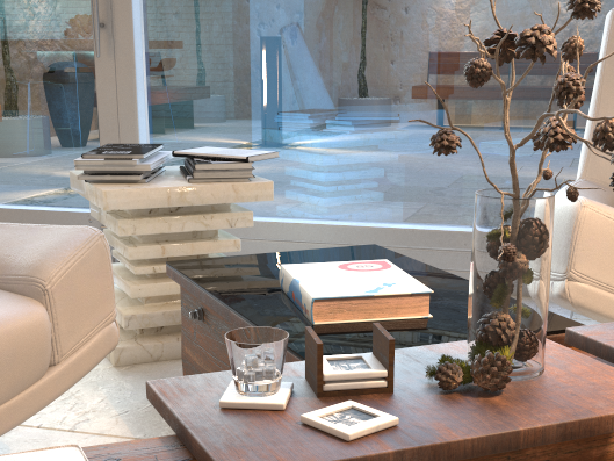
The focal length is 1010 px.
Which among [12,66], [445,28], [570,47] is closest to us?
[570,47]

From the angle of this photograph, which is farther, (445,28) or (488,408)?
(445,28)

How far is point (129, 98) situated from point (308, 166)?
0.75 meters

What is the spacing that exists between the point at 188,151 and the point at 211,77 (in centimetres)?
97

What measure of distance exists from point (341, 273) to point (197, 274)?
0.42 metres

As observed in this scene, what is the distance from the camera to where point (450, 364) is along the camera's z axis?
1455mm

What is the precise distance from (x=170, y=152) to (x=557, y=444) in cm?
195

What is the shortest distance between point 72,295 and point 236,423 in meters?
0.69

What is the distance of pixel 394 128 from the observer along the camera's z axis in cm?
380

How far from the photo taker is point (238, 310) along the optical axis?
83.1 inches

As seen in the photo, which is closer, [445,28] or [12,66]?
[445,28]

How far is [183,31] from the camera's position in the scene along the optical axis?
13.1 ft

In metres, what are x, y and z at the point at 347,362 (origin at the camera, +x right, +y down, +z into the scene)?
(0.06, 0.20, 1.51)

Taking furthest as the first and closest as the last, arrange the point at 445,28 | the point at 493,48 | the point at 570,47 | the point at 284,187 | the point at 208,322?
1. the point at 284,187
2. the point at 445,28
3. the point at 208,322
4. the point at 570,47
5. the point at 493,48

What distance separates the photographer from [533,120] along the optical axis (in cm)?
365

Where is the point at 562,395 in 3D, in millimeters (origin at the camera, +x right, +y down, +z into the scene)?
(371, 239, 1449)

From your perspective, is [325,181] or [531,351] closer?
[531,351]

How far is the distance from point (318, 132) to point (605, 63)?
1.20 metres

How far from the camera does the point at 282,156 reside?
13.0ft

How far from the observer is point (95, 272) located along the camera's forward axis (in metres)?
1.96

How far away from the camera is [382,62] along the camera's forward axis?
3.78 meters

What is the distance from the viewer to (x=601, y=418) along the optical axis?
1.37 m

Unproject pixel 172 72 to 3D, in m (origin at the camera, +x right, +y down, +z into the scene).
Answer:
(-0.52, -0.60, 4.03)
